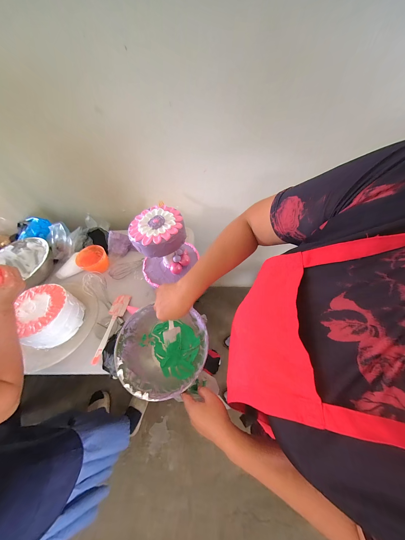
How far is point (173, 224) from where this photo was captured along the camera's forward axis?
464 millimetres

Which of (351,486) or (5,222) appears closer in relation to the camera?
(351,486)

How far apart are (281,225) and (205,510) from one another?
138.2cm

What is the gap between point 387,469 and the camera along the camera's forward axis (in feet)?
0.460

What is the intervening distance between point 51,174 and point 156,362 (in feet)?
2.716

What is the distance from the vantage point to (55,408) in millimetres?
1145

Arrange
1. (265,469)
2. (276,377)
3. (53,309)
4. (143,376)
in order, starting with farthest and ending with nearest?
(53,309), (143,376), (265,469), (276,377)

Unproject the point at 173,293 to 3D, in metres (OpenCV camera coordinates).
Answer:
(-0.060, 0.049, 0.363)

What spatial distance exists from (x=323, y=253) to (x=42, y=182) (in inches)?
40.62

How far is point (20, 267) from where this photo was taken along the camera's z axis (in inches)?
30.00

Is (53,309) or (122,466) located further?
(122,466)

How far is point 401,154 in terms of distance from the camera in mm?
160

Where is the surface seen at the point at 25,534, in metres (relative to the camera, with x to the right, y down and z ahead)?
(-0.415, 0.621, 0.413)

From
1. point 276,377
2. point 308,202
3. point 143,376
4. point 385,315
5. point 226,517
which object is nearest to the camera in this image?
point 385,315

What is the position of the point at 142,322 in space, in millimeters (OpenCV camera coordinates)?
(-184, 160, 542)

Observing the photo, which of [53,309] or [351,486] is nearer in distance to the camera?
[351,486]

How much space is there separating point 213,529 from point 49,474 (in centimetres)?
87.8

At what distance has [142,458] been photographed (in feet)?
3.091

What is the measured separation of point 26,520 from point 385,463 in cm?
76.7

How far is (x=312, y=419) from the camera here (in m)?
0.176

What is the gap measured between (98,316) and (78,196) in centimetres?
57.4

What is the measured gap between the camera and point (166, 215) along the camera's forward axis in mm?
484

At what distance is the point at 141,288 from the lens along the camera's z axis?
0.680 metres
